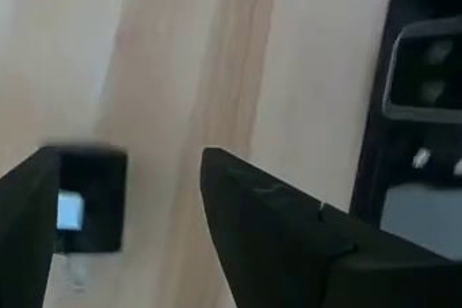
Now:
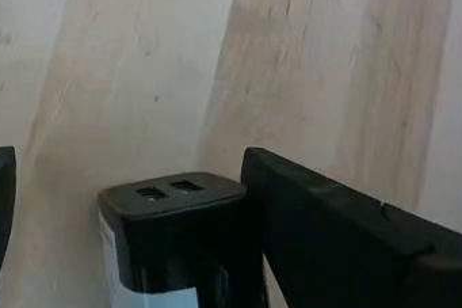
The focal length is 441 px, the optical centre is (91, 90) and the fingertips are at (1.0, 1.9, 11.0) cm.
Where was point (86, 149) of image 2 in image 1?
[21, 119]
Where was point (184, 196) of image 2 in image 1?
[81, 151]
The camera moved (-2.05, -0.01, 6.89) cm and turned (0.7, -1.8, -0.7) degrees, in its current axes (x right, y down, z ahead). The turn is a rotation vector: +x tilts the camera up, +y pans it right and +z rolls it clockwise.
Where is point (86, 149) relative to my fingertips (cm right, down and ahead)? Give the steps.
Same point in image 1: (21, 119)
Lens distortion: small
Without the rotation = (21, 119) rotated by (-0.7, 1.8, 0.7) degrees = (35, 124)
Parallax in x = 35 - 86 = -51 px
Pixels from centre = 35 - 91 = -56 px
Depth = (focal length * move right - pixels from centre * move ahead) / parallax = (441 * (-2.05) - (-56) * 6.89) / (-51) = (-904.05 - (-385.84)) / (-51) = -518.21 / (-51) = 10.2 cm
Right of the camera = (x - centre x) * depth / focal length = (86 - 91) * 10.2 / 441 = -0.1 cm
Down from the camera = (y - centre y) * depth / focal length = (149 - 90) * 10.2 / 441 = 1.4 cm
From the fingertips = (right, down, depth) - fingertips = (-0.1, 1.4, 10.2) - (1.0, 1.9, 11.0) = (-1.1, -0.5, -0.8) cm
Between the fingers? yes
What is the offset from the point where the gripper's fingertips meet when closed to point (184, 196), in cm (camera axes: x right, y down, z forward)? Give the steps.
Same point in image 1: (81, 151)
Lens distortion: small
Without the rotation = (81, 151) rotated by (-0.7, 1.8, 0.7) degrees = (94, 156)
Parallax in x = 94 - 184 = -90 px
Pixels from centre = 94 - 91 = 3 px
Depth = (focal length * move right - pixels from centre * move ahead) / parallax = (441 * (-2.05) - 3 * 6.89) / (-90) = (-904.05 - 20.67) / (-90) = -924.72 / (-90) = 10.3 cm
Right of the camera = (x - centre x) * depth / focal length = (184 - 91) * 10.3 / 441 = 2.2 cm
Down from the camera = (y - centre y) * depth / focal length = (196 - 90) * 10.3 / 441 = 2.5 cm
From the fingertips = (right, down, depth) - fingertips = (2.2, 2.5, 10.3) - (1.0, 1.9, 11.0) = (1.2, 0.6, -0.7) cm
Between the fingers? yes
